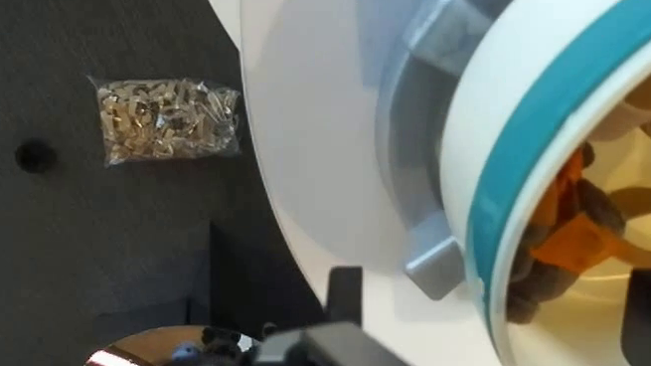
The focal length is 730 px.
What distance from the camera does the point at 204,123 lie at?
5.121 feet

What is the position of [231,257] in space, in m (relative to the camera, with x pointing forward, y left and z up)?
(1.751, 0.224, -0.178)

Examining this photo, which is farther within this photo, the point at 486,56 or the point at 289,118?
the point at 289,118

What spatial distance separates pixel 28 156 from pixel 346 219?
1.471m

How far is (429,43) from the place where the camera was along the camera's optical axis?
0.576ft

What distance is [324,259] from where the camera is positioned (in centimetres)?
23.5

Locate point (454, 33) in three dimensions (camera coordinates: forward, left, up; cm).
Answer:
(17.4, -3.1, 3.6)

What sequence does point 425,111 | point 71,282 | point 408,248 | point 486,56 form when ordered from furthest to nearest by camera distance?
point 71,282 > point 408,248 > point 425,111 > point 486,56

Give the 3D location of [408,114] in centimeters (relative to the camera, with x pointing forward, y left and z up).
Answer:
(20.0, -2.3, 1.9)

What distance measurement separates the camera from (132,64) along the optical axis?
58.14 inches

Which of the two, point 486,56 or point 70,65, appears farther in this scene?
point 70,65

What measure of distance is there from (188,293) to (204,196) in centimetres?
28.3

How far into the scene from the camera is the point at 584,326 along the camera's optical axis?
0.203 metres

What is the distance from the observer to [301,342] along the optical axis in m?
0.119

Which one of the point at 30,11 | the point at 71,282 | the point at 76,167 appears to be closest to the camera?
the point at 30,11

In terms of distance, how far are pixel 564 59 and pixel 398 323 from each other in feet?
0.457

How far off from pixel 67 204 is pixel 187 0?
0.538 meters

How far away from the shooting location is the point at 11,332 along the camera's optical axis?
70.68 inches

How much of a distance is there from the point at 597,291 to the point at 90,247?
1.608 m

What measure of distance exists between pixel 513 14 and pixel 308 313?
175.5cm

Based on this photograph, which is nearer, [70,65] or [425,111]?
[425,111]

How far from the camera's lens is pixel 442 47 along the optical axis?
0.176 meters

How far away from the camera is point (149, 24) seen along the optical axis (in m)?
1.440
